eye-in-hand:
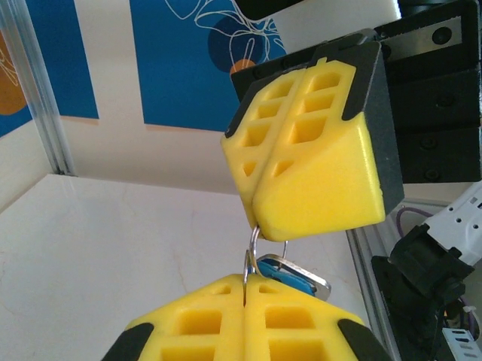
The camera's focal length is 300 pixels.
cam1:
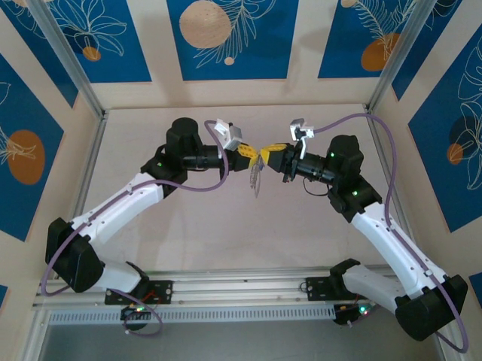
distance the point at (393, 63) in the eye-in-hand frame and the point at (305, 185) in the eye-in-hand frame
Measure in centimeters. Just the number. 7.7
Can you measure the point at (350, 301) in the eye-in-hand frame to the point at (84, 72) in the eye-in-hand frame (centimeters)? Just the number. 69.5
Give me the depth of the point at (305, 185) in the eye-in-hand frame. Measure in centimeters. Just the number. 7.7
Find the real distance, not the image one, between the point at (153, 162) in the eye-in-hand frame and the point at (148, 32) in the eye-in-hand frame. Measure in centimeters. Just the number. 30.2
